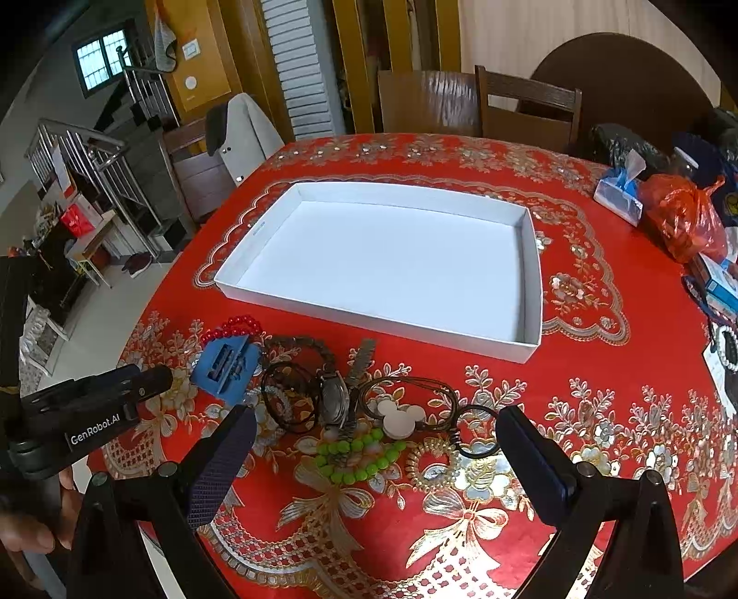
- the spot at (x=401, y=96) distance from lens: 76.1 centimeters.
- closer to camera (the spot at (x=541, y=161) vs the spot at (x=467, y=525)): The spot at (x=467, y=525).
- greater camera distance (the spot at (x=562, y=438), the spot at (x=429, y=128)): The spot at (x=429, y=128).
